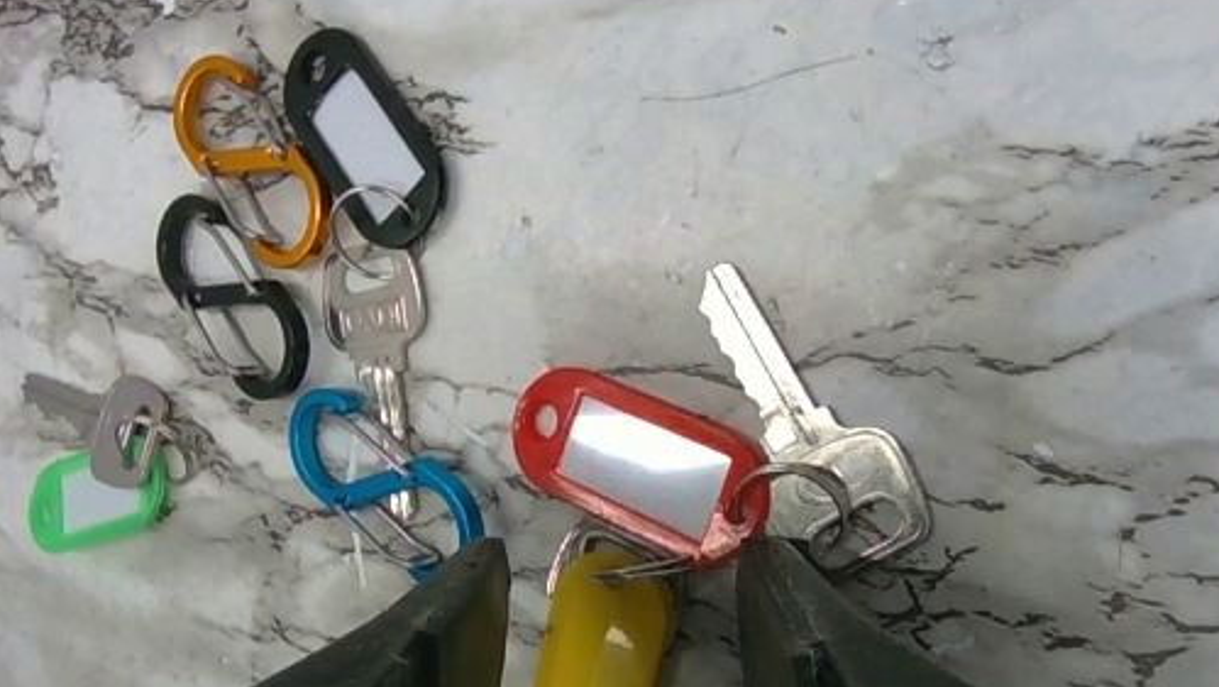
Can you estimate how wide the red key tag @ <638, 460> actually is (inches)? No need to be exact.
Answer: 1 inch
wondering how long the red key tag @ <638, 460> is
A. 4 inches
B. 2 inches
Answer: B
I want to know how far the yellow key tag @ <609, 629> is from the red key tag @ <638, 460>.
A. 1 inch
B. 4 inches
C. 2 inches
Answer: A
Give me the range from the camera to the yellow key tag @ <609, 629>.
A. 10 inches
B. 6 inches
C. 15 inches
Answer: B
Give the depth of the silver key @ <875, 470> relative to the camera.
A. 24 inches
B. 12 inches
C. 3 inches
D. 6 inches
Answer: D
